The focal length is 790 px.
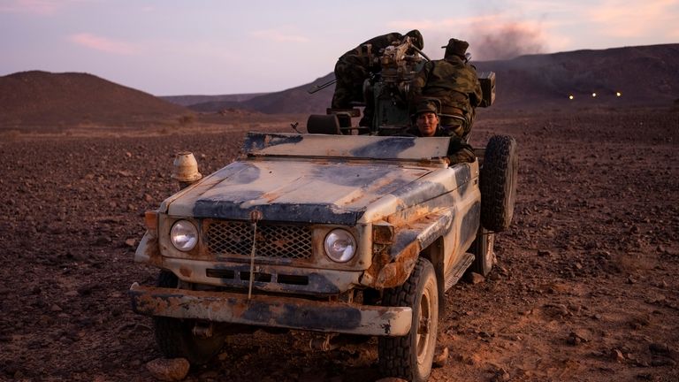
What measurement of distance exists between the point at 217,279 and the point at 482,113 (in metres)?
47.9

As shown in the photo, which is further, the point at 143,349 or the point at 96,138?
the point at 96,138

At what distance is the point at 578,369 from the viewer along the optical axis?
521 cm

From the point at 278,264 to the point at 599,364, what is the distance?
235 cm

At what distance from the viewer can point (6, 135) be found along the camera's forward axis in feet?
97.0

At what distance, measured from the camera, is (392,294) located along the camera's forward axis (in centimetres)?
457

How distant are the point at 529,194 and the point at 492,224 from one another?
6.21 m

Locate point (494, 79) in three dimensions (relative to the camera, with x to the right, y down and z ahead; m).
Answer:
(1.70, -1.22, 8.59)

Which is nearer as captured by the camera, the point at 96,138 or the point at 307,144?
the point at 307,144

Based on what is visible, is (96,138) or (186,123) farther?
(186,123)

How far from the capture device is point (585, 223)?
9.86 meters

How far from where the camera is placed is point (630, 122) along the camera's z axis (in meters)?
28.6

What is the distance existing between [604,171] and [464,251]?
9697 mm

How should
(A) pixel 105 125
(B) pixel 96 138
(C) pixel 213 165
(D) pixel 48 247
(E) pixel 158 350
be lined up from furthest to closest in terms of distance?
1. (A) pixel 105 125
2. (B) pixel 96 138
3. (C) pixel 213 165
4. (D) pixel 48 247
5. (E) pixel 158 350

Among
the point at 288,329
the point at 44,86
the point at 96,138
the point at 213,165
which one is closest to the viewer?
the point at 288,329

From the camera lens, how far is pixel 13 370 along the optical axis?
5227mm

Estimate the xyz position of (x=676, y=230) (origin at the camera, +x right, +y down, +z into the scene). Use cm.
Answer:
(396, 46, 923)

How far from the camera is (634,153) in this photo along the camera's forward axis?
58.9ft

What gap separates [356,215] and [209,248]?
0.94 meters

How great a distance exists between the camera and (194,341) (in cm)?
515

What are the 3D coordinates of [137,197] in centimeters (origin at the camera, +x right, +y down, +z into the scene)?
(-318, 10, 1238)

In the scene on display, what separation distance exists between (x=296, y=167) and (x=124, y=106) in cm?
5432

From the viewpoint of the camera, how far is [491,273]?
25.1ft
